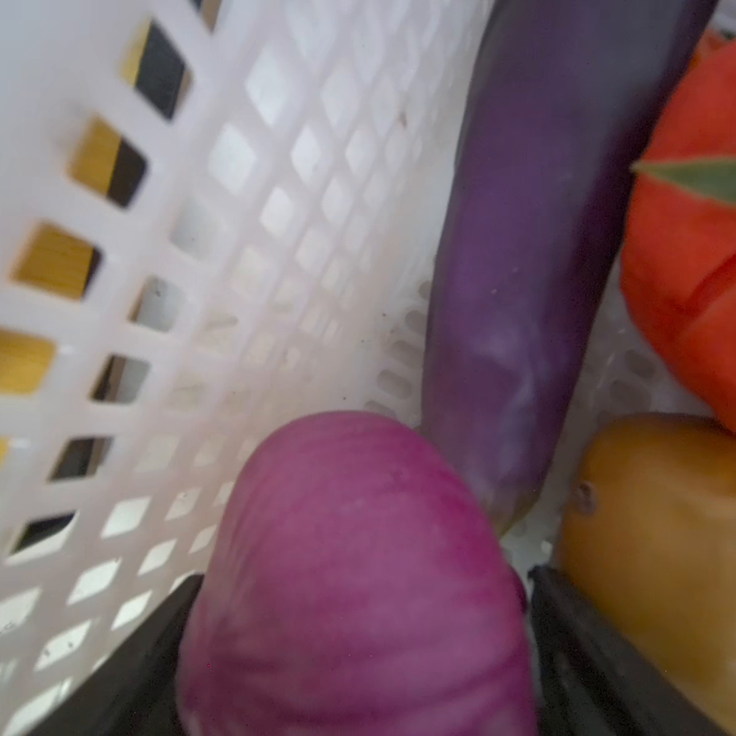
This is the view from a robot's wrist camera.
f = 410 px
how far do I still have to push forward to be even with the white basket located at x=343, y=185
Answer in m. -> 0.024 meters
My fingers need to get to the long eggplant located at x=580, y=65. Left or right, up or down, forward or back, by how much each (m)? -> 0.046 meters right, 0.099 meters up, 0.039 meters forward
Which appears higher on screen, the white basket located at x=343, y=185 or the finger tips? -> the white basket located at x=343, y=185
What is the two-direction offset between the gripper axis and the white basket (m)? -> 0.003 meters left, 0.079 meters up
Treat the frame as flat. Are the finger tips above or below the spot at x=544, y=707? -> above
